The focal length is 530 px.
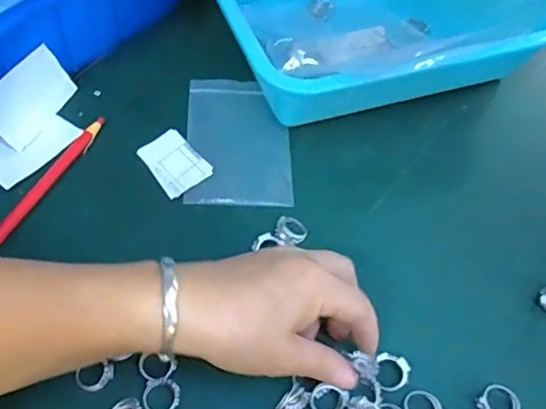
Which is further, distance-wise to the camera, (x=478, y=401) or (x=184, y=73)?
(x=184, y=73)

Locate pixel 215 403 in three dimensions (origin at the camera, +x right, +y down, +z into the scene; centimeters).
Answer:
(-3.3, 11.6, 30.2)

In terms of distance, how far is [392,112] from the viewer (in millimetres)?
443

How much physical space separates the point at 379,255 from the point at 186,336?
0.177 m

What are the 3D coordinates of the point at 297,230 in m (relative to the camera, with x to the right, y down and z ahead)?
(0.016, 0.018, 0.370)

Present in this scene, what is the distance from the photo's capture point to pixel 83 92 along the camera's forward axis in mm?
418

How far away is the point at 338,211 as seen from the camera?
0.390 meters

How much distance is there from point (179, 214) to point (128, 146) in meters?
0.071

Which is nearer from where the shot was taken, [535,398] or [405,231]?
[535,398]

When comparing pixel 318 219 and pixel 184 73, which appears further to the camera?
pixel 184 73

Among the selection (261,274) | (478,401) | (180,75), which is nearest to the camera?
(261,274)

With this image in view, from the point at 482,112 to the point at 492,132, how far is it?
0.021 meters

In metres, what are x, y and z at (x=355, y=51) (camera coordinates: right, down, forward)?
(0.070, -0.134, 0.474)

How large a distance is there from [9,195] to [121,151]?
87 mm

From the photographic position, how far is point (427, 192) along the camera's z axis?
0.414 metres

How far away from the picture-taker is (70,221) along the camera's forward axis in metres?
0.357

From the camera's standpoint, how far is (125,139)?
1.308 ft

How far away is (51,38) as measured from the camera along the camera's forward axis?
386mm

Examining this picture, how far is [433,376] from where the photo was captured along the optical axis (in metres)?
0.331

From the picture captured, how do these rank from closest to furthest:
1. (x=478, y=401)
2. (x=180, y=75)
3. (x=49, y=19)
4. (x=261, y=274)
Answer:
(x=261, y=274), (x=478, y=401), (x=49, y=19), (x=180, y=75)

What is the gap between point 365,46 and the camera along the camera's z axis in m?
0.480

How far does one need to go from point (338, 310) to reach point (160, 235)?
0.148 metres
